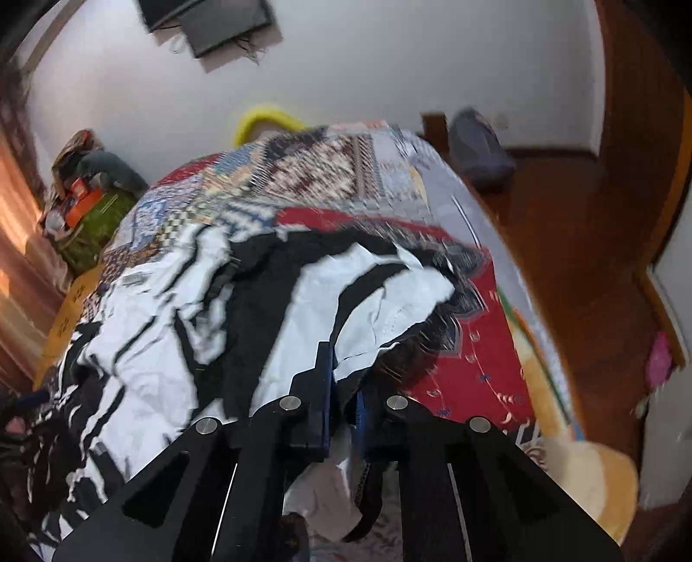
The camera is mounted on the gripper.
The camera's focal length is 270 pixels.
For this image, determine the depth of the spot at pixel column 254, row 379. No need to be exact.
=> 0.14 m.
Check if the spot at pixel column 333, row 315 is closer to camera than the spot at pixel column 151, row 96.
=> Yes.
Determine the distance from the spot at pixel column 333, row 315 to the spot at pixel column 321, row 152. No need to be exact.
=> 0.40 m.
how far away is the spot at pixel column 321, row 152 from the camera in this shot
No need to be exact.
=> 0.45 m.
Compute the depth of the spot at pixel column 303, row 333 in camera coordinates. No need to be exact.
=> 0.14 m.
